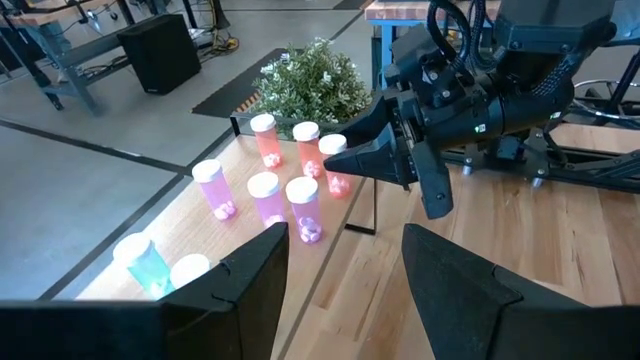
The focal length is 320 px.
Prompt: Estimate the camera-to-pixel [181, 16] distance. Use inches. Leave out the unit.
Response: 120.8

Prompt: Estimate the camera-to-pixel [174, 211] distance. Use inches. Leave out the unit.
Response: 14.1

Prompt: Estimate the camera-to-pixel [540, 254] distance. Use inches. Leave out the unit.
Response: 16.8

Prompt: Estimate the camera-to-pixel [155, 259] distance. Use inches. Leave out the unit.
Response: 9.9

